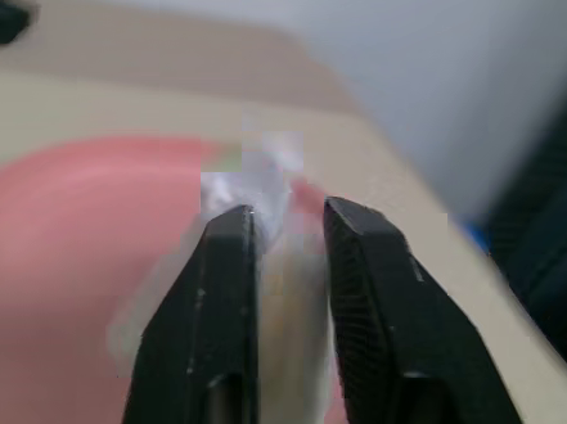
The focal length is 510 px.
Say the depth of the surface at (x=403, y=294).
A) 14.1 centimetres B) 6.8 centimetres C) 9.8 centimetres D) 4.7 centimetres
B
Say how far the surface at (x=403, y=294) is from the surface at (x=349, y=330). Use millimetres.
11 millimetres.
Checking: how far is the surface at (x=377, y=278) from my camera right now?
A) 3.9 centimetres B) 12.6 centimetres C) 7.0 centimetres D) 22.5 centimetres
C
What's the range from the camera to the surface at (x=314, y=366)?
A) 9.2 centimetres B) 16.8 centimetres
A
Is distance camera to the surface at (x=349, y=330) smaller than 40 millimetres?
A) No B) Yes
A
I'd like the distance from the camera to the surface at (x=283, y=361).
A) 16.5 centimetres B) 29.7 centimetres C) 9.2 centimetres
C
